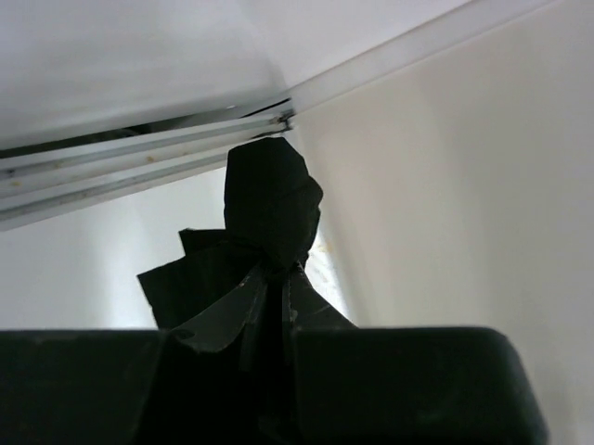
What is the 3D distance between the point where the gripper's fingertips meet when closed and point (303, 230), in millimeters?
19

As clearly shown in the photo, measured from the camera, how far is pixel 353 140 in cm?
53.2

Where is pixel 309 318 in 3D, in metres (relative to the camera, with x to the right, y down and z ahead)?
(0.002, 0.021, 0.084)

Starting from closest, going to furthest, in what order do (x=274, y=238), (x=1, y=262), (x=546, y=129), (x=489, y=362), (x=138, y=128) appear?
(x=489, y=362) < (x=274, y=238) < (x=1, y=262) < (x=546, y=129) < (x=138, y=128)

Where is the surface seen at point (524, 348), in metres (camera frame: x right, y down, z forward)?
(0.300, 0.160, 0.478)

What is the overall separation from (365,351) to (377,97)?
50.1 cm

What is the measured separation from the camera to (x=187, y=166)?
1.481 feet

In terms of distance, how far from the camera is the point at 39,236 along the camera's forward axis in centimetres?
32.2

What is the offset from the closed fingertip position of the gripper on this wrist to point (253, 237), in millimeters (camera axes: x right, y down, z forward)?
(-12, -12, -5)

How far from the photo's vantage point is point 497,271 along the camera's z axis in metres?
0.47

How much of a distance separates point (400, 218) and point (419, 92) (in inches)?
6.82

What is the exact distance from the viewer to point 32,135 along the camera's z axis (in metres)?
0.35

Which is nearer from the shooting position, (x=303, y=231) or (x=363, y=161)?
(x=303, y=231)

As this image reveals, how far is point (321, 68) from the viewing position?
491 mm

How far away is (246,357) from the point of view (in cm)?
6.9

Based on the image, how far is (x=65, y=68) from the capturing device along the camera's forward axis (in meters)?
0.25

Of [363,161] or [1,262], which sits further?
[363,161]

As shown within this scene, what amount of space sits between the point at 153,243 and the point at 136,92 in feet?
0.51

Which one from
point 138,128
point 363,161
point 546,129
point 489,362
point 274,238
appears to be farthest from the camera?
point 363,161

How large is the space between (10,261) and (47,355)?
35.4cm

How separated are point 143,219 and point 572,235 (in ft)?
1.55

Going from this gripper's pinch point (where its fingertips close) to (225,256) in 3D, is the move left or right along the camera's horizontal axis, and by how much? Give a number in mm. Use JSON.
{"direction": "left", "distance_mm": 23}

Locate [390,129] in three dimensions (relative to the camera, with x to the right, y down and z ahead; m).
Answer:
(0.123, -0.133, 0.490)

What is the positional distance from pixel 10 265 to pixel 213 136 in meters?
0.29

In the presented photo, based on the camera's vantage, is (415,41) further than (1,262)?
Yes

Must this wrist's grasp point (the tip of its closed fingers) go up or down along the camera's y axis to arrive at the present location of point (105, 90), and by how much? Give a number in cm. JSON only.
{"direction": "up", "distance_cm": 13.2}

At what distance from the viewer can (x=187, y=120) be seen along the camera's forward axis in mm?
504
